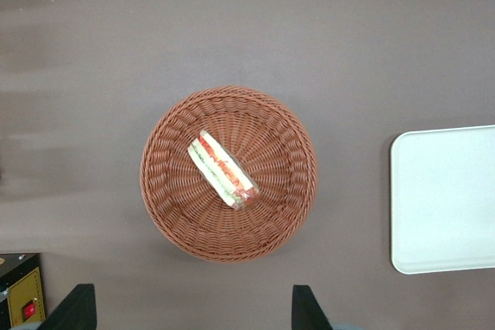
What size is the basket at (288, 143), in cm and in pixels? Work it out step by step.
Physical span: about 29.3 cm
Edges: (166, 237), (291, 112)
Apparent span = sqrt((291 - 166)^2 + (237 - 112)^2) = 177 px
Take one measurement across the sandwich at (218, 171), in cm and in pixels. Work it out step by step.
Physical span: about 5.2 cm
Edges: (207, 181), (234, 159)
Apparent span = sqrt((234 - 207)^2 + (181 - 159)^2) = 35 px
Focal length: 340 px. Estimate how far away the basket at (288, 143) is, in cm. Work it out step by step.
Distance = focal length * physical span / apparent span = 340 * 29.3 / 177 = 56.3 cm
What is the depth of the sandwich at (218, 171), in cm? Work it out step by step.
Distance = focal length * physical span / apparent span = 340 * 5.2 / 35 = 50.5 cm
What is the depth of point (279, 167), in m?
0.591
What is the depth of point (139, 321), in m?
0.648
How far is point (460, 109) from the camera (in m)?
0.590
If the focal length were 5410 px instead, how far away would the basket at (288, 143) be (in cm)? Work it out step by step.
Distance = focal length * physical span / apparent span = 5410 * 29.3 / 177 = 895.6 cm
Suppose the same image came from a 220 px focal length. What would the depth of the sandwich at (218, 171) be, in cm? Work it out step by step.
Distance = focal length * physical span / apparent span = 220 * 5.2 / 35 = 32.7 cm
